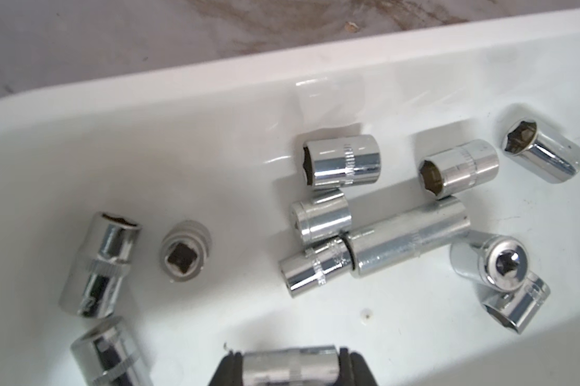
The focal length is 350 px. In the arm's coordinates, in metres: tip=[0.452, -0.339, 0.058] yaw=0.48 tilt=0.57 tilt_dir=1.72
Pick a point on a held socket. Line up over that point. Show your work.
Held socket: pixel (288, 375)
Spot straight below the gripper: (293, 372)
Error right in the image ≈ -0.004 m
Error up in the image ≈ 0.004 m
Image right, in the arm's axes = (cos(yaw), sin(yaw)) = (cos(0.48), sin(0.48)) = (0.887, 0.462)
Image up, in the arm's axes = (-sin(yaw), cos(yaw)) = (-0.462, 0.887)
Move = error right × image right + error up × image up = -0.004 × (0.887, 0.462) + 0.004 × (-0.462, 0.887) = (-0.005, 0.002) m
Target = tip + move = (0.452, -0.339) + (-0.005, 0.002) = (0.447, -0.337) m
Distance to move = √((-0.005)² + 0.002²) = 0.005 m
Lined up before the move (within 0.02 m)? 0.005 < 0.02, so yes
